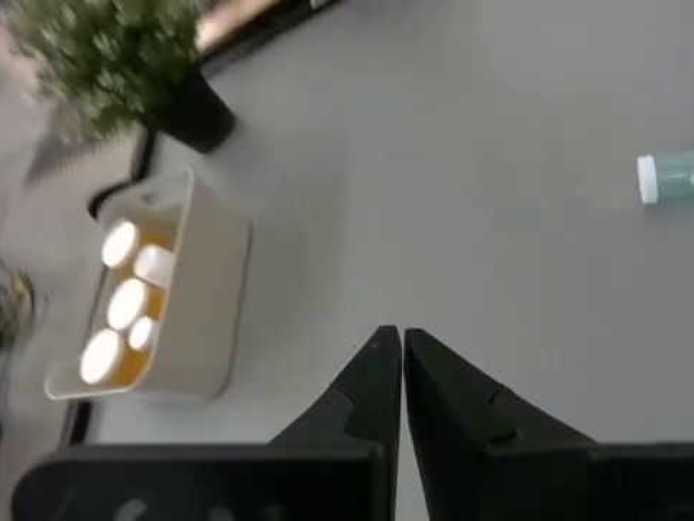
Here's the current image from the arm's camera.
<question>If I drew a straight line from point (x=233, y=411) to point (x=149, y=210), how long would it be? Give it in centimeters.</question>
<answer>21.5 cm</answer>
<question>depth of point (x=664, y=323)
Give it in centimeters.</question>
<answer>23.9 cm</answer>
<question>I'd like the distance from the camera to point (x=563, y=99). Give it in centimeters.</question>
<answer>32.6 cm</answer>
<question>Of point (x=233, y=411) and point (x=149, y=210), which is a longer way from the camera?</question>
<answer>Point (x=149, y=210)</answer>
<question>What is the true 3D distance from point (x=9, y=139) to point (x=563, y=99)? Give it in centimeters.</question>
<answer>460.6 cm</answer>
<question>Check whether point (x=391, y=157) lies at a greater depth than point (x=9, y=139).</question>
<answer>No</answer>
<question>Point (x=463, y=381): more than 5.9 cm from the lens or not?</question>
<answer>Yes</answer>
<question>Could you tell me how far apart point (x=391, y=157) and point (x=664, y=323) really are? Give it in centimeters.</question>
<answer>23.5 cm</answer>
